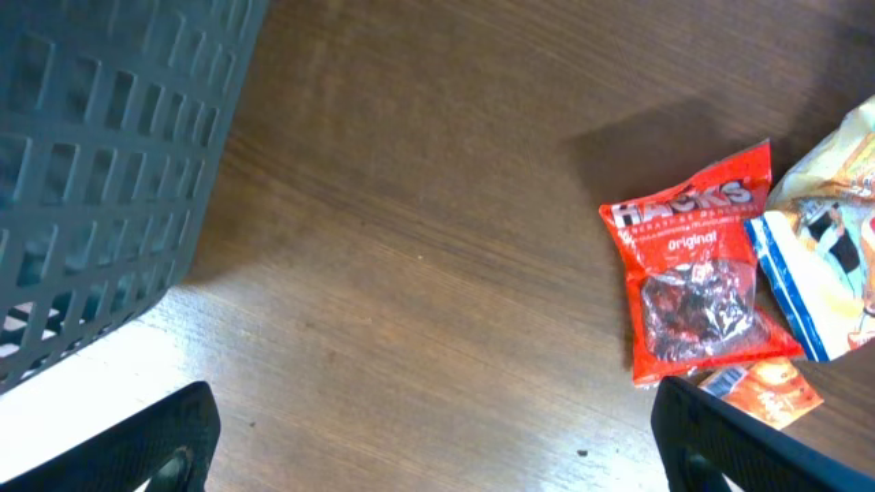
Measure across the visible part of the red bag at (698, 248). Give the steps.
True span: about 13.3 cm
Edge pixels: (685, 181), (721, 365)
Span in pixels = sqrt((721 - 685)^2 + (365 - 181)^2) = 187 px
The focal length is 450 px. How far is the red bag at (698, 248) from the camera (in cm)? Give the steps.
Depth = focal length * true span / span in pixels = 450 * 13.3 / 187 = 32.0 cm
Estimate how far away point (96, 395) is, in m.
0.373
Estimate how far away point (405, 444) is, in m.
0.364
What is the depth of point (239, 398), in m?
0.367
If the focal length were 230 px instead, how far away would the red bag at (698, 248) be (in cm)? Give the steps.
Depth = focal length * true span / span in pixels = 230 * 13.3 / 187 = 16.4 cm
